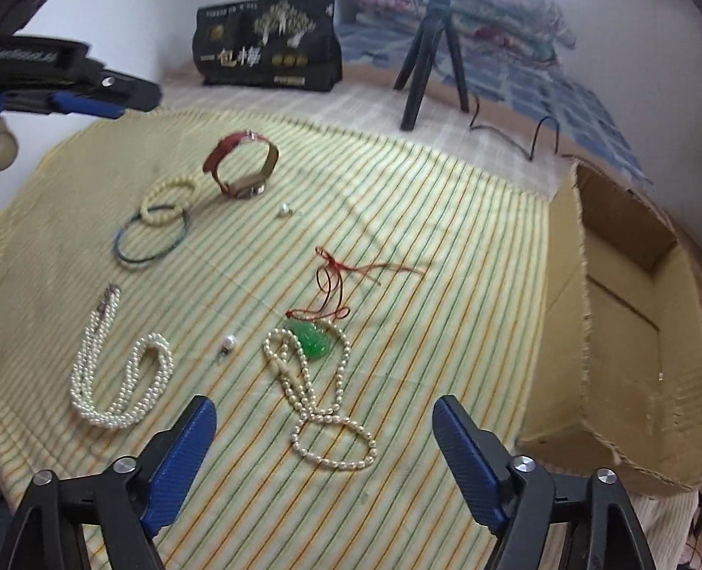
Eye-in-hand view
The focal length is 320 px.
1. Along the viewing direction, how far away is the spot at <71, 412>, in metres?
That's 0.14 m.
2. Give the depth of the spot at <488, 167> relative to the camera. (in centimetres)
Somewhere near 31 cm.
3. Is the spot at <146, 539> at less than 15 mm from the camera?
No
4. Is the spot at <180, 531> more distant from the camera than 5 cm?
Yes
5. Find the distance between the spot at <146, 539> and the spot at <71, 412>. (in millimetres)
Around 188 mm, point to point.
